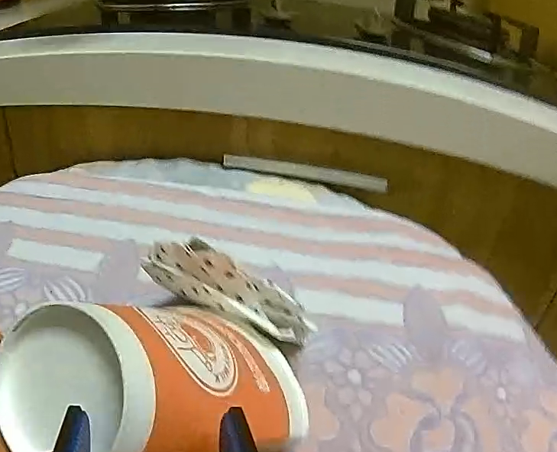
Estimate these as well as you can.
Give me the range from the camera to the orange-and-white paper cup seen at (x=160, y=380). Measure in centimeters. Looks like 11.6cm.
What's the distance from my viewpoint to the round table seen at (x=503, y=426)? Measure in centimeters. Looks like 23.2cm.
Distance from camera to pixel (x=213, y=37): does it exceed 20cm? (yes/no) Yes
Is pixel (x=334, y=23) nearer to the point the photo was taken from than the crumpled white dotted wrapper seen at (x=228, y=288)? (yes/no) No
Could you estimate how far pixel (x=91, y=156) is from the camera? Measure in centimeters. 42.5cm.
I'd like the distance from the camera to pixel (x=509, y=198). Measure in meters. Depth: 0.401m.
